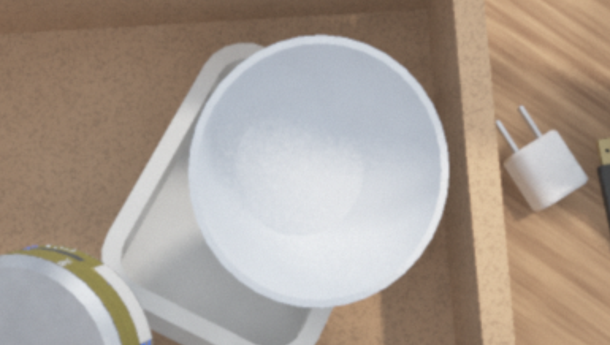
what is distance of the bowl near (319,171) to the camera
=> The photo places the bowl near (319,171) at a depth of 20.0 inches.
Let me know the depth of the spot at pixel (176,201).
=> The camera's distance to the spot at pixel (176,201) comes out to 20.8 inches.
The bowl near (319,171) to the spot at pixel (192,105), how far?
=> A straight line from the bowl near (319,171) to the spot at pixel (192,105) would be 2.5 inches long.
Please report the distance between the lens and the spot at pixel (469,124).
=> The spot at pixel (469,124) lies at roughly 19.2 inches from the camera.
